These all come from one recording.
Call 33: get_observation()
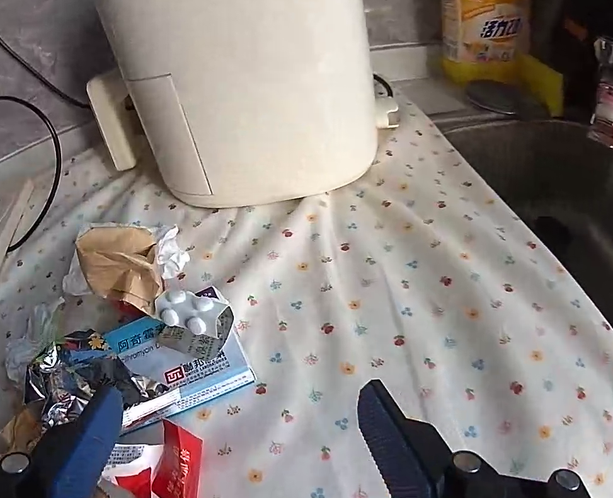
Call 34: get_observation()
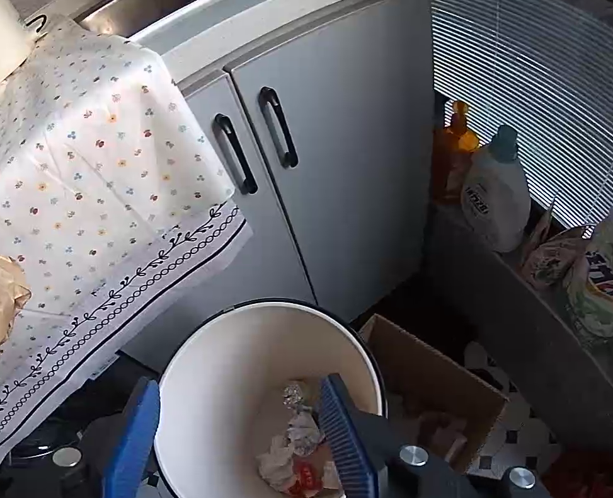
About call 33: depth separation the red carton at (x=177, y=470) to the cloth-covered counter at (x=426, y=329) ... 7 centimetres.
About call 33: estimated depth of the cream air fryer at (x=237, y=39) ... 22 centimetres.
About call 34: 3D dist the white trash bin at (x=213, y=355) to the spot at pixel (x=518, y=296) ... 63 centimetres.
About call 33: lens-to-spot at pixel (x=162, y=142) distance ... 29 centimetres.
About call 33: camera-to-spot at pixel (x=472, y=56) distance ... 44 centimetres.
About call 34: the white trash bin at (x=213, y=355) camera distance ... 43 centimetres.
